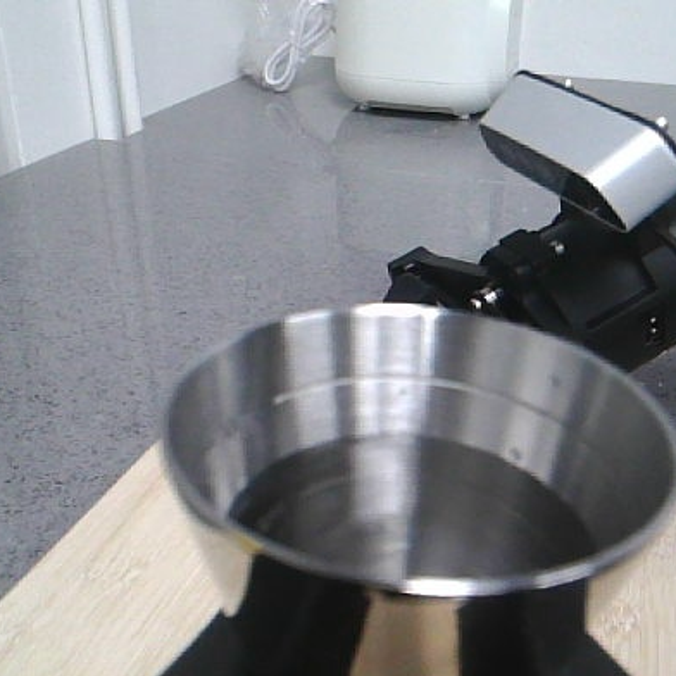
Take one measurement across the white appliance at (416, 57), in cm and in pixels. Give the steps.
Physical size ≈ 20.7 cm
Edge pixels: (337, 57), (516, 57)
Apparent size = 516 - 337 = 179 px
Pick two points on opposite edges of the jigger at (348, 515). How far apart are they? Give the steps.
Physical size ≈ 4.2 cm
Edge pixels: (171, 398), (565, 659)
Apparent size = sqrt((565 - 171)^2 + (659 - 398)^2) = 473 px
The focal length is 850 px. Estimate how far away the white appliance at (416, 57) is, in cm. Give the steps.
Distance from the camera = focal length * physical size / apparent size = 850 * 20.7 / 179 = 98.3 cm
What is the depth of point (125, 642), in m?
0.260
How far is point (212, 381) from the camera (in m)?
0.087
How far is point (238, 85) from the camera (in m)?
1.105
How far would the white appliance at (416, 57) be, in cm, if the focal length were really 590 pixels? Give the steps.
Distance from the camera = focal length * physical size / apparent size = 590 * 20.7 / 179 = 68.2 cm
